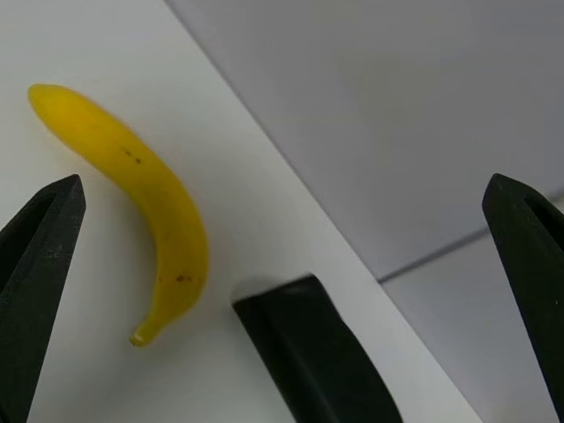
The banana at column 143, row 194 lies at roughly 367 mm from the camera.
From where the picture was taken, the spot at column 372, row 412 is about 373 mm away.
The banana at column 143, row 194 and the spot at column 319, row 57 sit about 162 mm from each other.
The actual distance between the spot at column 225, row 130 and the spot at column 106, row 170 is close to 123 mm.
